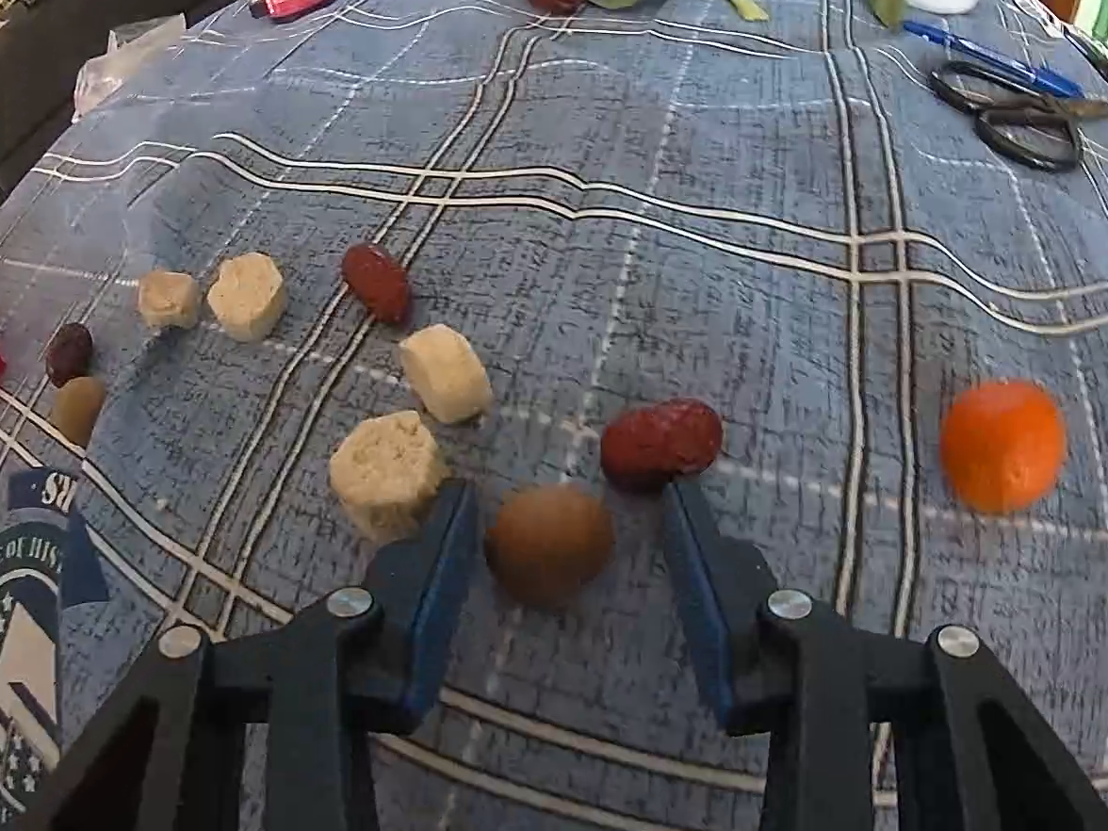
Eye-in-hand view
- Given the pale chunk and the pen, return the one closer to the camera.
- the pale chunk
- Would the brown round fruit make it through a 0.5 inches-wide passage?
- no
- depth from camera for the red date
- approximately 5 inches
